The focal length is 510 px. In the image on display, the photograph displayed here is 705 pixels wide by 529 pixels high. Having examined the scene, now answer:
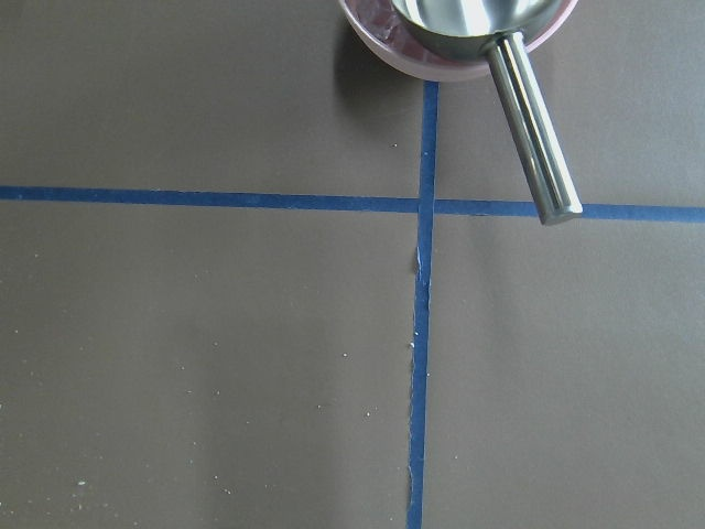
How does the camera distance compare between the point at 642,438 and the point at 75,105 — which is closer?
the point at 642,438

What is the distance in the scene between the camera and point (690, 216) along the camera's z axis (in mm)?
342

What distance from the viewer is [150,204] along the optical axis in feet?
1.179

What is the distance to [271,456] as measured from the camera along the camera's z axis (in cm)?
35.0

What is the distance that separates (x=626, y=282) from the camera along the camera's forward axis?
0.343 meters

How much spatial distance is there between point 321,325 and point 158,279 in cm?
11.9

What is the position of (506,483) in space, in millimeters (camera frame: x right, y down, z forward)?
(102, 148, 342)

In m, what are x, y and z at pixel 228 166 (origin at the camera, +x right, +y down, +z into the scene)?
(-0.088, -0.067, 0.357)

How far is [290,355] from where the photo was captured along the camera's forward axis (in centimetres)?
35.2

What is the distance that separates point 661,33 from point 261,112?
0.920 ft

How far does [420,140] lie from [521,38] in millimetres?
110

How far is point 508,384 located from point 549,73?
0.703 ft

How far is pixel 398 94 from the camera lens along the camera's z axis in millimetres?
354

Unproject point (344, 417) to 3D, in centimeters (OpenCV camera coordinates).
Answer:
(-0.7, 10.6, 34.8)

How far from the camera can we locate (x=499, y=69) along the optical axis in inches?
9.89

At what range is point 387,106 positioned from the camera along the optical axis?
0.354 metres

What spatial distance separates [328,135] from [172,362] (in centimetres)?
19.2

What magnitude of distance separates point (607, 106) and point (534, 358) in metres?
0.179

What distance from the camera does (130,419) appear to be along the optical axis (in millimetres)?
355
